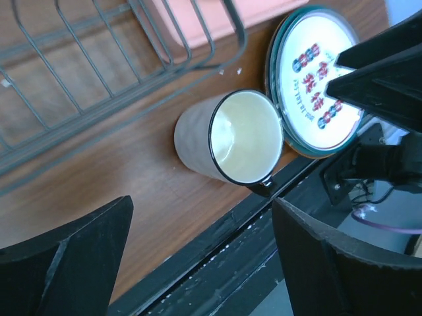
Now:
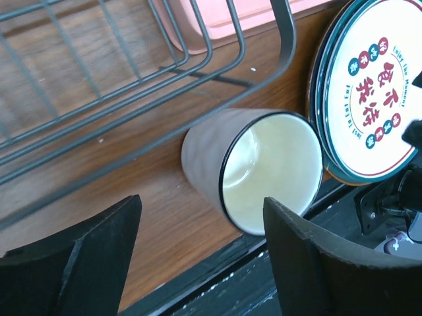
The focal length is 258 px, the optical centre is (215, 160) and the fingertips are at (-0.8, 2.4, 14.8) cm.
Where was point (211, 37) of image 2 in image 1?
[190, 46]
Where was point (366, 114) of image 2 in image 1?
[313, 101]
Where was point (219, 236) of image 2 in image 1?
[213, 210]
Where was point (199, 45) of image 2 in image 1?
[181, 54]
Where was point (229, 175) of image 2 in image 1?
[216, 154]
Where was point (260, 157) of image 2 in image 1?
[236, 136]
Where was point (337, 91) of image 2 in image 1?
[287, 85]
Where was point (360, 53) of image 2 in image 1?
[299, 56]
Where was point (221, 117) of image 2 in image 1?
[201, 104]
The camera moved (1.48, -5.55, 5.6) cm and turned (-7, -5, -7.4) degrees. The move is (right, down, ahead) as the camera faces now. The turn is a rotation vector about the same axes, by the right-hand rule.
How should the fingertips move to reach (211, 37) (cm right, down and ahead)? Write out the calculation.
Match in image 1: (190, 46)
Lens distortion: small
Corrected for the turn = (190, 46) rotated by (7, 5, 7.4) degrees = (230, 5)
Parallax in y = 5 - 37 = -32 px
Pixels from centre = 5 - 160 = -155 px
Depth = (focal length · move down - pixels from centre · move ahead) / parallax = (258 · (-5.55) - (-155) · 5.6) / (-32) = (-1431.9 - (-868)) / (-32) = -563.9 / (-32) = 17.6 cm
Right of the camera = (x - centre x) · depth / focal length = (211 - 215) · 17.6 / 258 = -0.3 cm
Down from the camera = (y - centre y) · depth / focal length = (37 - 160) · 17.6 / 258 = -8.4 cm
Offset = (right, down, depth) - fingertips = (-0.3, -8.4, 17.6) - (-0.8, 2.4, 14.8) = (0.5, -10.8, 2.8) cm
Between the fingers? no
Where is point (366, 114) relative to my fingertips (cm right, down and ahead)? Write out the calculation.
Match in image 1: (313, 101)
Lens distortion: small
Corrected for the turn = (313, 101) rotated by (7, 5, 7.4) degrees = (353, 80)
Parallax in y = 80 - 114 = -34 px
Pixels from centre = 80 - 160 = -80 px
Depth = (focal length · move down - pixels from centre · move ahead) / parallax = (258 · (-5.55) - (-80) · 5.6) / (-34) = (-1431.9 - (-448)) / (-34) = -983.9 / (-34) = 28.9 cm
Right of the camera ≈ 17.1 cm
Down from the camera ≈ -5.2 cm
Offset = (right, down, depth) - fingertips = (17.1, -5.2, 28.9) - (-0.8, 2.4, 14.8) = (17.9, -7.6, 14.1) cm
Between the fingers? no
